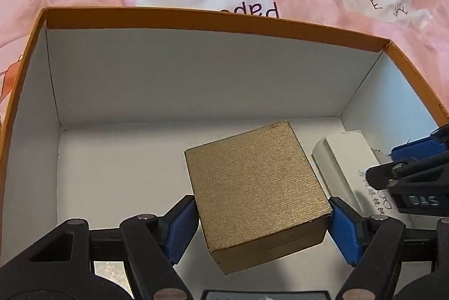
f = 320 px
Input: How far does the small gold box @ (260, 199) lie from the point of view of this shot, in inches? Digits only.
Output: 5.3
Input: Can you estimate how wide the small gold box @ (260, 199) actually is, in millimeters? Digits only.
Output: 53
